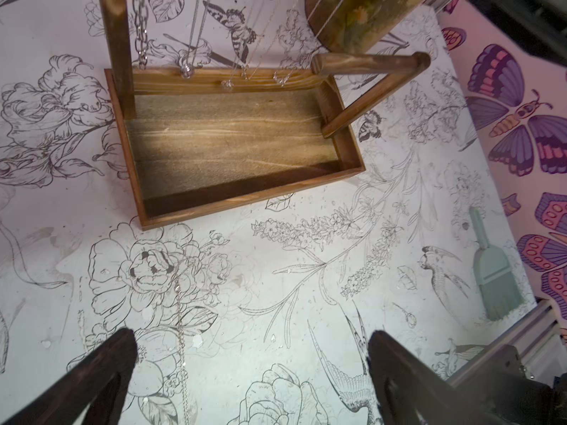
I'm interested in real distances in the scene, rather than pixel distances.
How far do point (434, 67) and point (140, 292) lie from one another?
739mm

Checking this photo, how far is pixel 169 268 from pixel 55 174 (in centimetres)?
13.7

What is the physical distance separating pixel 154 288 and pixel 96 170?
0.416 ft

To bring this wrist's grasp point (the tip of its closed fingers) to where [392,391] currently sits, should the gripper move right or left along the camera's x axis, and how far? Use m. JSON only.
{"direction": "right", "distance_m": 0.049}

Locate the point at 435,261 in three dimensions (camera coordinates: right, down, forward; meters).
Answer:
(0.262, 0.080, 0.458)

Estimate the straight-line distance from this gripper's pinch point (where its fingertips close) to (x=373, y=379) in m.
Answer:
0.05

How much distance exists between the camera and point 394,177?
0.45 meters

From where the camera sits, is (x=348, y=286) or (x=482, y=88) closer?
(x=348, y=286)

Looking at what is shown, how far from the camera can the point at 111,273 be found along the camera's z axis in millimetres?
211

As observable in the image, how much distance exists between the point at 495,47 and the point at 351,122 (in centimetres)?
54.6

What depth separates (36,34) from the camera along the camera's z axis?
21.1 cm

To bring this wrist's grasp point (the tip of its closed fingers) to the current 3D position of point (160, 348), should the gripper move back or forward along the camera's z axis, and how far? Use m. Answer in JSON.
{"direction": "forward", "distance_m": 0.126}

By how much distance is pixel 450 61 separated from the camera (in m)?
0.65

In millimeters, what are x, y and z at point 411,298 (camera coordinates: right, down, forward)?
(198, 126, 409)

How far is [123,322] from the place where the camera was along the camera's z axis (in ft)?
0.69

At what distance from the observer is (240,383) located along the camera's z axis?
25.5 cm

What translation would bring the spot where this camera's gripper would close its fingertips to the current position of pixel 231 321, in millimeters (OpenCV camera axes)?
(-47, 64, 166)

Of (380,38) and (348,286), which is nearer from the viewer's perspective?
(348,286)

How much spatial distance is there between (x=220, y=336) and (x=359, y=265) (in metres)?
0.22

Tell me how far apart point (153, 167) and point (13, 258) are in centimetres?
14.0

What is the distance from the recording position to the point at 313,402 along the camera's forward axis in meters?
0.29

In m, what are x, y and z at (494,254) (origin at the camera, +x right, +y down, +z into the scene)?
(0.415, 0.079, 0.538)

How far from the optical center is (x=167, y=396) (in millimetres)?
218

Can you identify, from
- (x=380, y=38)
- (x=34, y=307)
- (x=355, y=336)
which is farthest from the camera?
(x=380, y=38)

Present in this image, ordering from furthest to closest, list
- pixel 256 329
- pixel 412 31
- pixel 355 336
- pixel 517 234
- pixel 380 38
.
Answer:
pixel 517 234
pixel 412 31
pixel 380 38
pixel 355 336
pixel 256 329

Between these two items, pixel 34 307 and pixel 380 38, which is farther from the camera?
pixel 380 38

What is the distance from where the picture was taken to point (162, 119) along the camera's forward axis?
25.8cm
